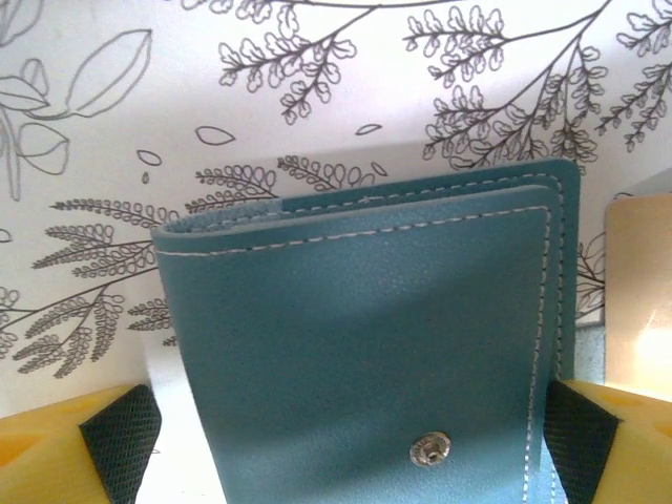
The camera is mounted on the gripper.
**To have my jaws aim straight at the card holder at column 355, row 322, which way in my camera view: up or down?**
Direction: up.

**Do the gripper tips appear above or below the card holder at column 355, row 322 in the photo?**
In the photo, the gripper tips are below the card holder at column 355, row 322.

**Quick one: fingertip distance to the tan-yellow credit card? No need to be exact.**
The fingertips are 7 centimeters from the tan-yellow credit card.

